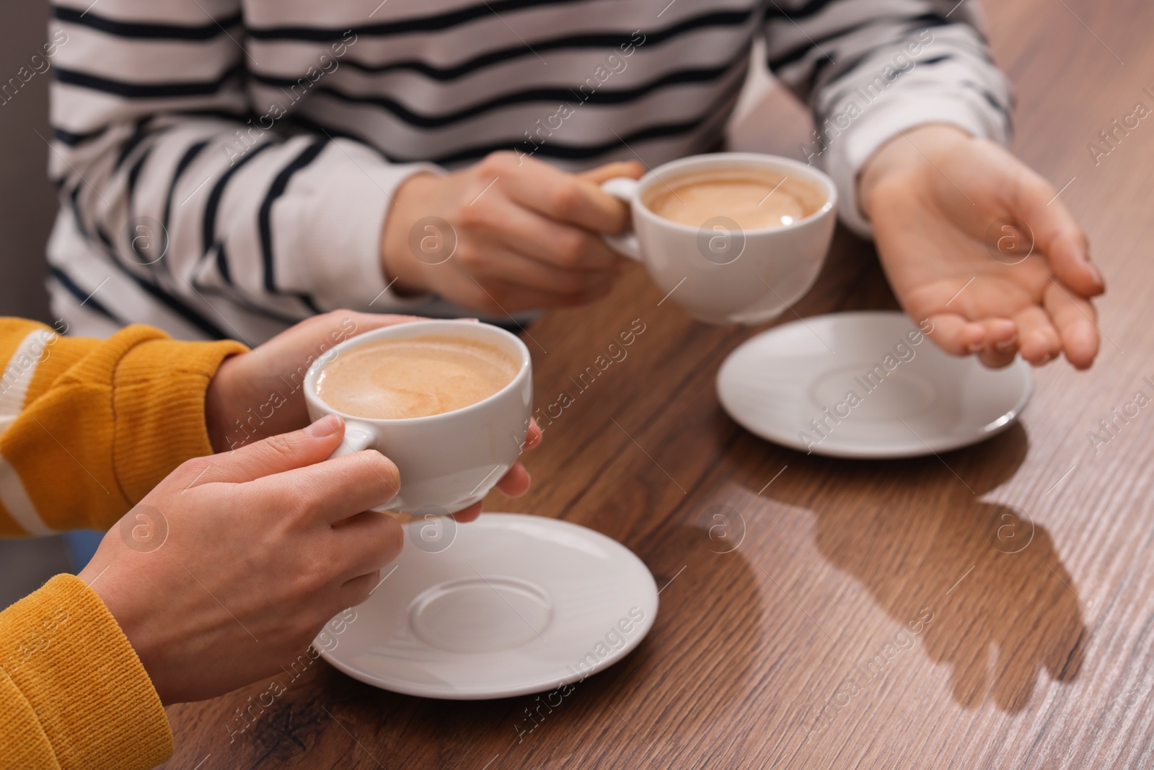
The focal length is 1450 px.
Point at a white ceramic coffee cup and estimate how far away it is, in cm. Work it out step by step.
Pixel: (726, 250)
Edge pixels: (609, 236), (823, 256)
Size in pixels = √((823 - 609)² + (256 - 236)²) = 215 px
Physical size ≈ 10.8 cm
Depth = focal length × physical size / size in pixels = 1450 × 10.8 / 215 = 72.8 cm
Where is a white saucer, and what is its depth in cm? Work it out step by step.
Pixel: (496, 610)
Edge pixels: (316, 642), (655, 584)
Size in pixels = √((655 - 316)² + (642 - 584)²) = 344 px
Physical size ≈ 14.6 cm
Depth = focal length × physical size / size in pixels = 1450 × 14.6 / 344 = 61.5 cm
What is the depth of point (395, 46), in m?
0.915
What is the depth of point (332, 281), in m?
0.869
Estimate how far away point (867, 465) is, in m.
0.707
